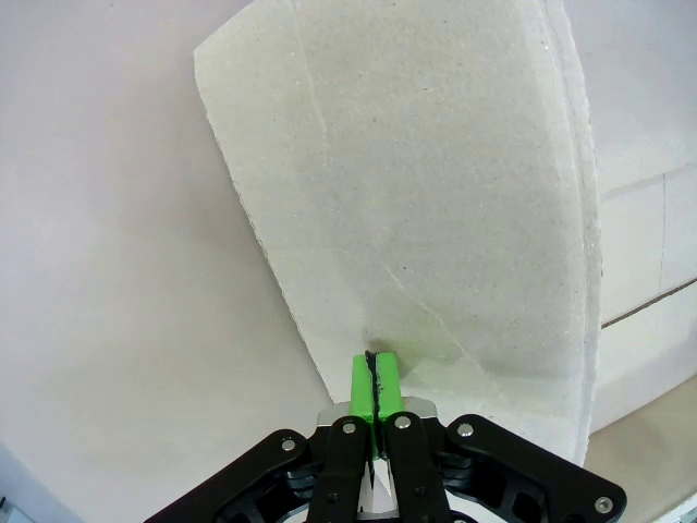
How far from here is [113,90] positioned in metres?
0.149

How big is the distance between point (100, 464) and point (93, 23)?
32.7 centimetres

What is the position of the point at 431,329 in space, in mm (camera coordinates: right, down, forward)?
(30, 22, 138)

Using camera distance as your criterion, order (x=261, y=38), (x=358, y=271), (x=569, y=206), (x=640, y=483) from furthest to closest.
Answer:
(x=640, y=483) → (x=358, y=271) → (x=261, y=38) → (x=569, y=206)

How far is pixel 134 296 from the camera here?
7.67 inches

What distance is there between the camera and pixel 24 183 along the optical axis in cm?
16.2

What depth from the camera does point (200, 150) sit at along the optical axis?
165 mm

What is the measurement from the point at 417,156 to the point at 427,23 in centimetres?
3.8

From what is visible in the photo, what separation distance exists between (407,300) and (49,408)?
29.0 centimetres

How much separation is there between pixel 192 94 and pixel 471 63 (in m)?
0.124

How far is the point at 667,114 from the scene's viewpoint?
0.159 metres

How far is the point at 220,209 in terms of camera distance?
0.178 meters

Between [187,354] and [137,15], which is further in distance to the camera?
[187,354]

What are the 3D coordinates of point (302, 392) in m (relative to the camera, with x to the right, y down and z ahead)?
(-0.027, 0.076, 0.227)

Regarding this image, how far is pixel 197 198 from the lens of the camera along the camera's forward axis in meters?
0.175

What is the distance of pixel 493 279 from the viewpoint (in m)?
0.113

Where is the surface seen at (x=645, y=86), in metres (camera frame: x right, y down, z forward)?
(0.161, -0.097, 0.153)

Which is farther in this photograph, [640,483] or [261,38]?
[640,483]

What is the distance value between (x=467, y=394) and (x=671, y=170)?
187mm

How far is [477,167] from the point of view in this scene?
0.099 m

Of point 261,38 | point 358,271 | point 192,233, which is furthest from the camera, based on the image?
point 192,233

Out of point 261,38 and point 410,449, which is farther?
point 261,38

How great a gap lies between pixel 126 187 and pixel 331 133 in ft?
0.373
